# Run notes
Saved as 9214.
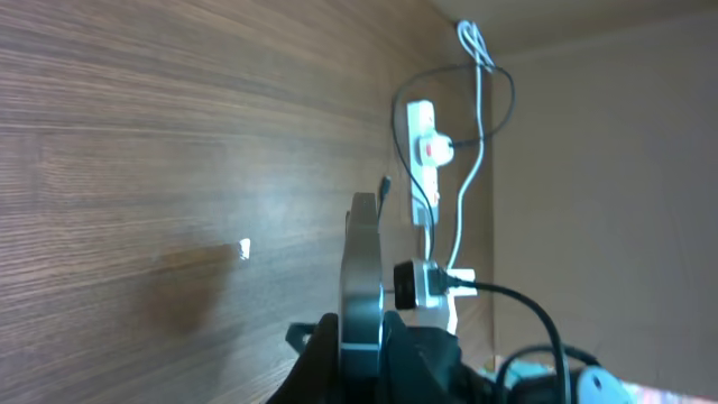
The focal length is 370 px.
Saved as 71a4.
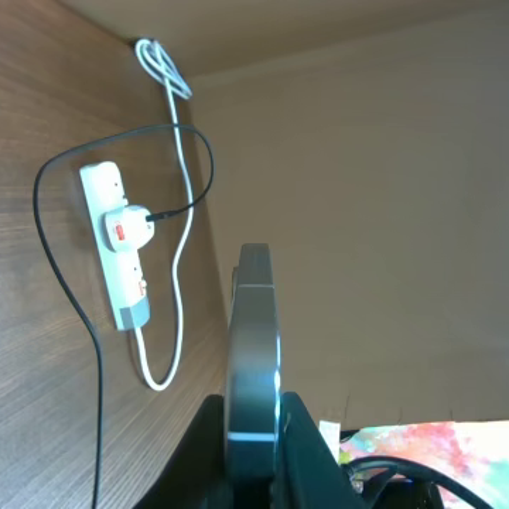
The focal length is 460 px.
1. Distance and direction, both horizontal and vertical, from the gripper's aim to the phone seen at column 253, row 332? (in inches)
Right by 0.1 inches, then up by 1.0 inches.
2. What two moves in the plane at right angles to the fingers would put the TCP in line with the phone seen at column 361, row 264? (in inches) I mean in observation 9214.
Right by 0.1 inches, then up by 1.0 inches.
